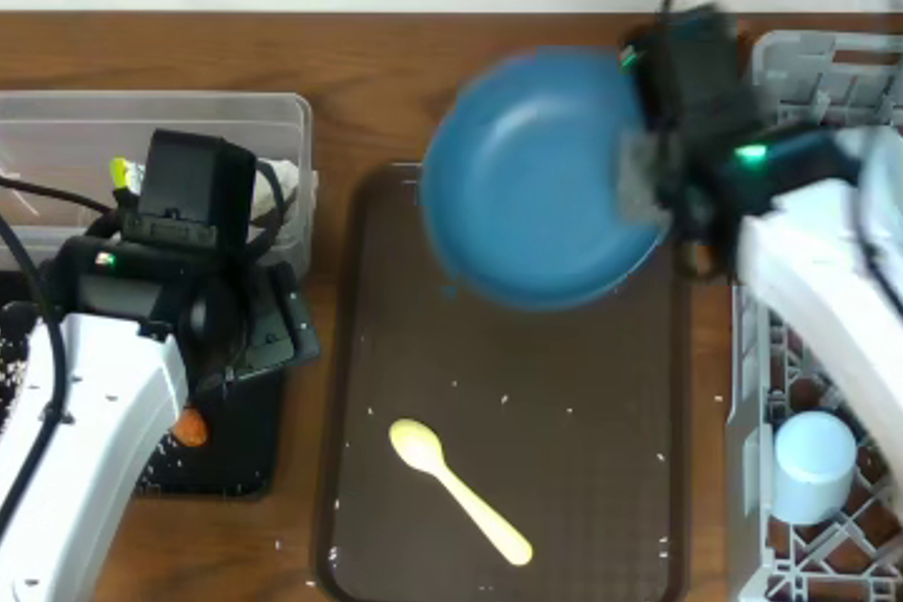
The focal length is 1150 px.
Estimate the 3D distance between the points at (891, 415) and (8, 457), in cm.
38.3
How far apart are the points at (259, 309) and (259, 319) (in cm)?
0.6
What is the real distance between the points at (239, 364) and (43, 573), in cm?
29.3
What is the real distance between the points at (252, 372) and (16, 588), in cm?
30.1
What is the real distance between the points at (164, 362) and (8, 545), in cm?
11.2
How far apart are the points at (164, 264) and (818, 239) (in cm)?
31.3
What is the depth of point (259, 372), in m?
0.73
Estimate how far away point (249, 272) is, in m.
0.73
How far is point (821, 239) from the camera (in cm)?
54.6
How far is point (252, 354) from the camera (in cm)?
72.6
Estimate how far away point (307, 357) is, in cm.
74.8
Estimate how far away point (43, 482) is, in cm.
47.1
